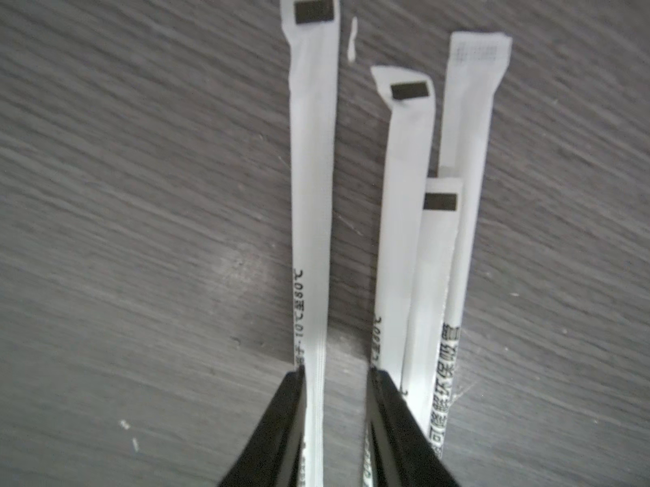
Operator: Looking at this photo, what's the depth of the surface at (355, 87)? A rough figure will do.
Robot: Depth: 0.08 metres.
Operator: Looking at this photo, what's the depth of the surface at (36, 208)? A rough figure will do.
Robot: Depth: 0.09 metres.
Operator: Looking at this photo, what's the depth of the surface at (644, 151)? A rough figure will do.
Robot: Depth: 0.08 metres.
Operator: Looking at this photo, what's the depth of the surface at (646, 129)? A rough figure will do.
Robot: Depth: 0.08 metres.
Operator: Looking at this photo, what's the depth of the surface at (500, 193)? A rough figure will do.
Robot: Depth: 0.08 metres.
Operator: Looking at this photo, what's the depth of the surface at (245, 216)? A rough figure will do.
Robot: Depth: 0.09 metres.
